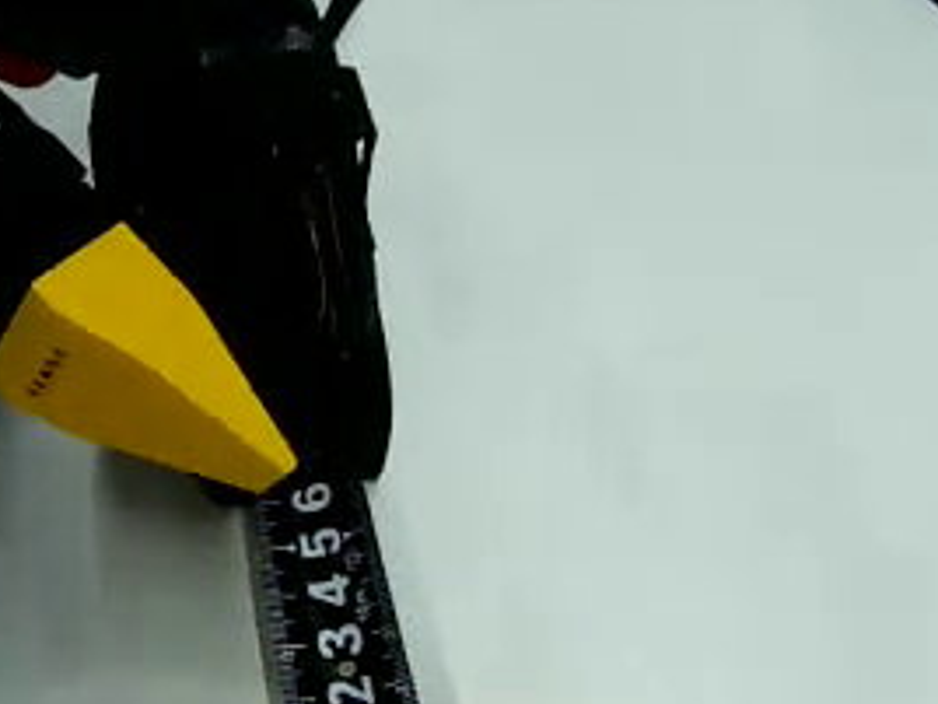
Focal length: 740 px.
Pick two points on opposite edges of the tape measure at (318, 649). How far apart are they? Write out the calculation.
Real span: about 2.3 cm
Endpoints: (271, 661), (397, 630)
Apparent span = sqrt((397 - 271)^2 + (661 - 630)^2) = 130 px
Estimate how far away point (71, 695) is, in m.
0.137
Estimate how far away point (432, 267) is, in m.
0.192
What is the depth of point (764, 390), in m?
0.163
